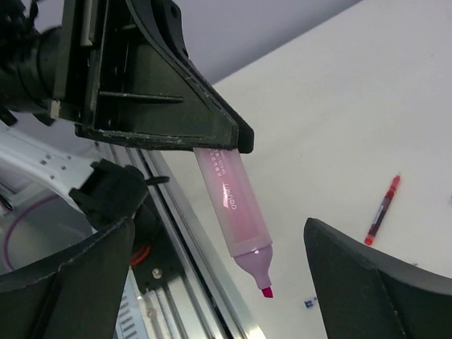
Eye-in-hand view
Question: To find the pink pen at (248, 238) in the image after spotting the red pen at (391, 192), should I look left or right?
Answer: left

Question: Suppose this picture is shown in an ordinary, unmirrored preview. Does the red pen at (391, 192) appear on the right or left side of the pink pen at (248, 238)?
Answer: right

